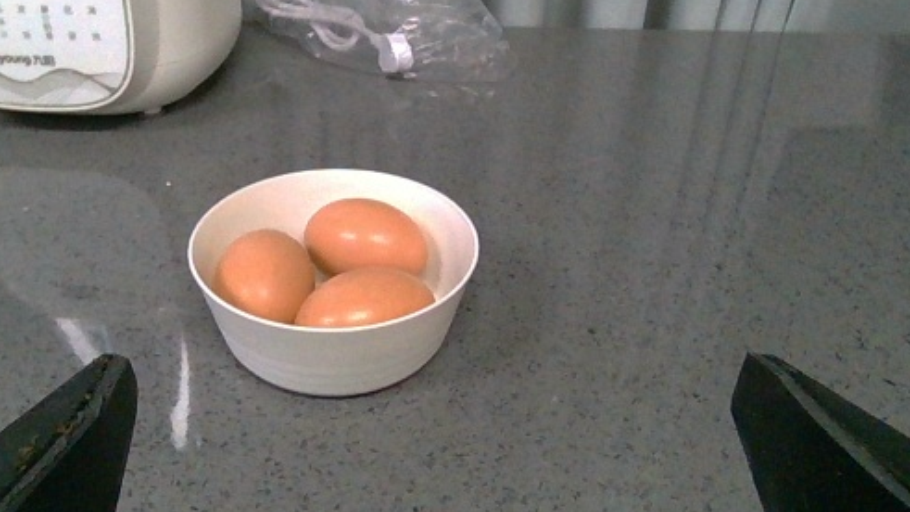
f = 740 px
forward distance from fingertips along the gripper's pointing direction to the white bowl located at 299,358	0.131 meters.
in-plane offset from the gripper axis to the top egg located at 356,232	0.011 meters to the left, 0.103 meters down.
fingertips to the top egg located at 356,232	0.227 meters.
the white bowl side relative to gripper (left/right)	Left.
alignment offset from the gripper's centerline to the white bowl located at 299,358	0.031 meters to the left, 0.113 meters down.
